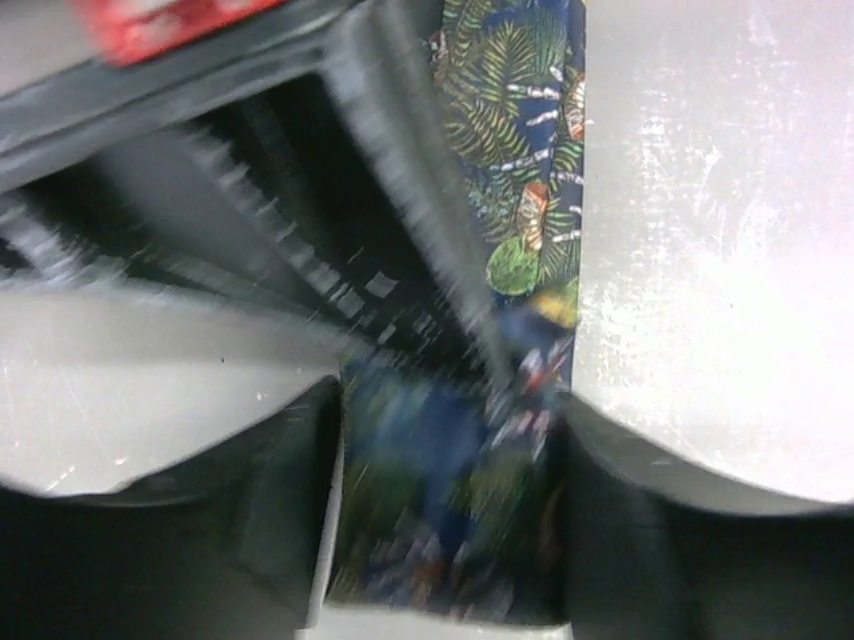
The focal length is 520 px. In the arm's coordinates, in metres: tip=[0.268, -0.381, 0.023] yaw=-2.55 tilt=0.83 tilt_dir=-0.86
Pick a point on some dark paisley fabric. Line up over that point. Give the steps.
Dark paisley fabric: at (449, 527)
Going straight down, the gripper lands at: (437, 387)
Offset right in the image ≈ 0.007 m
Offset up in the image ≈ -0.025 m
Image right, in the arm's axes = (cos(yaw), sin(yaw)) = (cos(-2.55), sin(-2.55)) = (-0.830, -0.558)
Image up, in the arm's axes = (-sin(yaw), cos(yaw)) = (0.558, -0.830)
Move = offset right · image right + offset up · image up = 0.007 · (-0.830, -0.558) + (-0.025) · (0.558, -0.830) = (-0.020, 0.017) m
New position = tip + move = (0.268, -0.381) + (-0.020, 0.017) = (0.248, -0.364) m
Length of the move = √((-0.020)² + 0.017²) = 0.026 m
Lined up already (within 0.02 m)? 0.026 ≥ 0.02, so no
